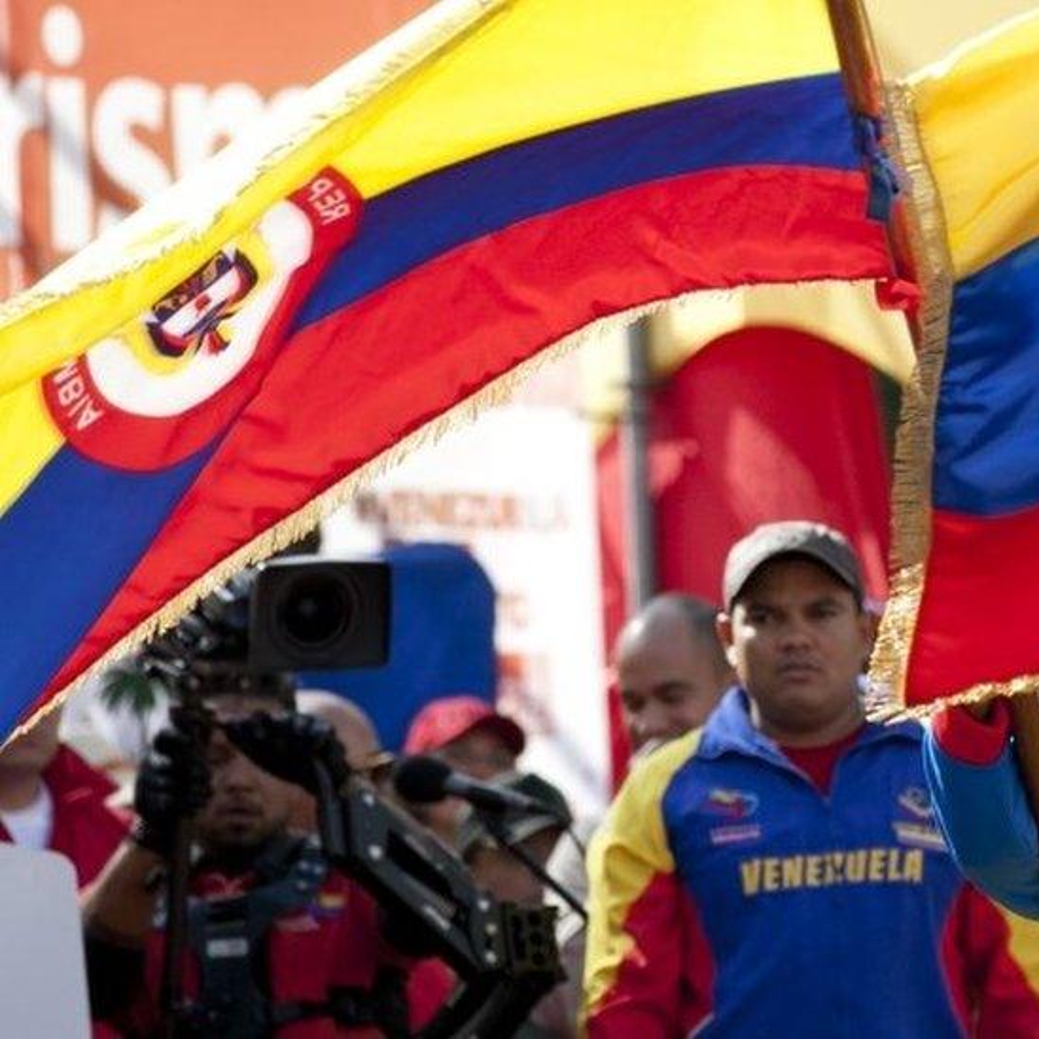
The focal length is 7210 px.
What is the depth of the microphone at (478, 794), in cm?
1401.6
